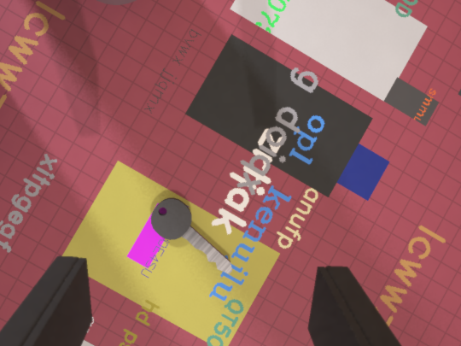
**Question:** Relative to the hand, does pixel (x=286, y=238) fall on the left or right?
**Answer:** right

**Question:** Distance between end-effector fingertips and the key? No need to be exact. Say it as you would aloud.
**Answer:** two inches

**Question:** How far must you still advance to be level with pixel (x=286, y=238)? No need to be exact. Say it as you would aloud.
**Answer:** two inches

